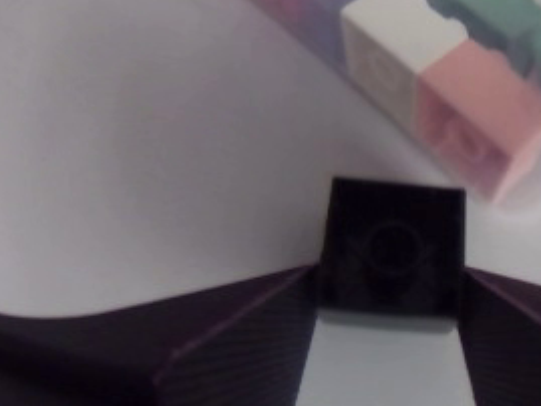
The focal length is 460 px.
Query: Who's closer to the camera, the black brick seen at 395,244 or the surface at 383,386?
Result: the surface at 383,386
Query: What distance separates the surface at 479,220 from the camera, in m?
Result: about 0.118 m
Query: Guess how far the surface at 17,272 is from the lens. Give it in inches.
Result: about 5.4 in
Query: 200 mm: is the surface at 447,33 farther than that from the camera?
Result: no
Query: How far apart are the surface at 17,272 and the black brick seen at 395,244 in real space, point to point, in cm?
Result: about 12.4 cm
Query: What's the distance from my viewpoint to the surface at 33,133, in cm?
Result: about 16.3 cm
